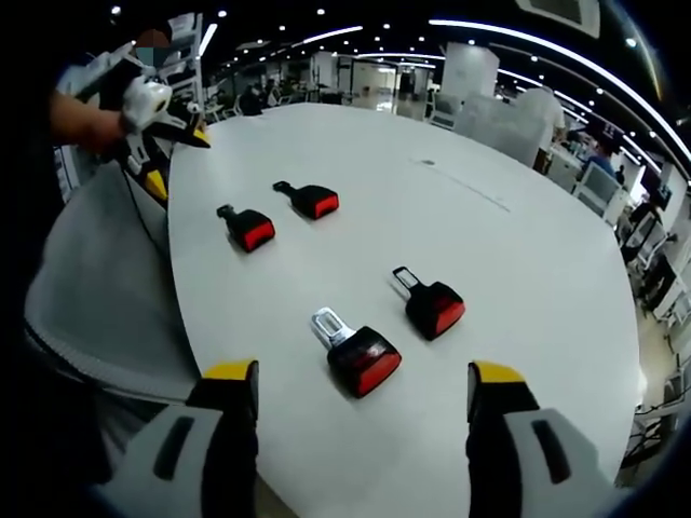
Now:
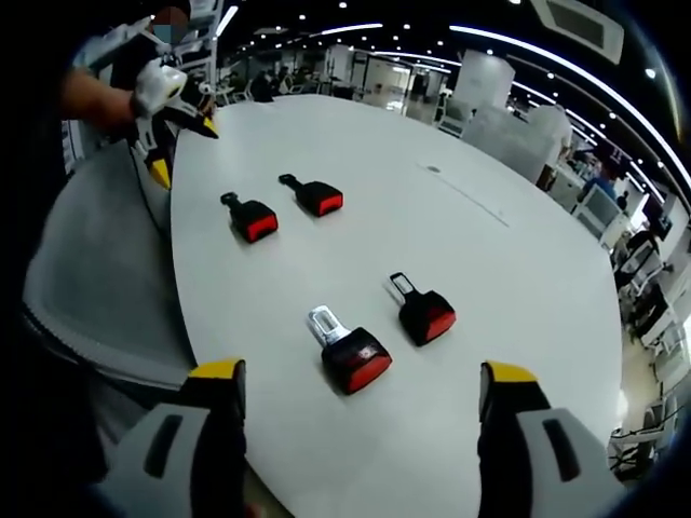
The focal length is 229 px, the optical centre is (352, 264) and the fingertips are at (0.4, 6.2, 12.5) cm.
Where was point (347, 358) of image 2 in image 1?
[355, 359]
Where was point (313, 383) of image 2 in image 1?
[322, 387]
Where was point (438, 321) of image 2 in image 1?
[447, 311]
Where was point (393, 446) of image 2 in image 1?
[410, 448]
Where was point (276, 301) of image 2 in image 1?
[278, 307]
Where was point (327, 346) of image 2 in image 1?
[333, 349]
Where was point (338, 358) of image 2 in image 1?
[345, 360]
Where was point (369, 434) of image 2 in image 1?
[384, 437]
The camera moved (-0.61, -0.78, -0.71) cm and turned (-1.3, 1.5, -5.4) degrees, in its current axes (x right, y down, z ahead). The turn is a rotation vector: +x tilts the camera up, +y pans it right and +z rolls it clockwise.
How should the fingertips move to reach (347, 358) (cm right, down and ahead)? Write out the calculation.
Match in image 1: (355, 359)
Lens distortion: small
Corrected for the turn = (355, 359) rotated by (1.3, -1.5, 5.4) degrees = (340, 353)
Disparity in x = 340 - 347 = -7 px, too small to triangulate
Depth ≈ 17.9 cm
Right of the camera ≈ -0.4 cm
Down from the camera ≈ 7.9 cm
Offset = (right, down, depth) - fingertips = (-0.4, 7.9, 17.9) - (0.4, 6.2, 12.5) = (-0.8, 1.7, 5.4) cm
Is that point where the fingertips would close? no
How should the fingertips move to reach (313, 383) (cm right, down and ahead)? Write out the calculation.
Match in image 1: (322, 387)
Lens distortion: too large to triangulate
Depth ≈ 18.1 cm
Right of the camera ≈ -3.5 cm
Down from the camera ≈ 10.6 cm
Offset = (right, down, depth) - fingertips = (-3.5, 10.6, 18.1) - (0.4, 6.2, 12.5) = (-3.9, 4.4, 5.6) cm
Is that point where the fingertips would close? no
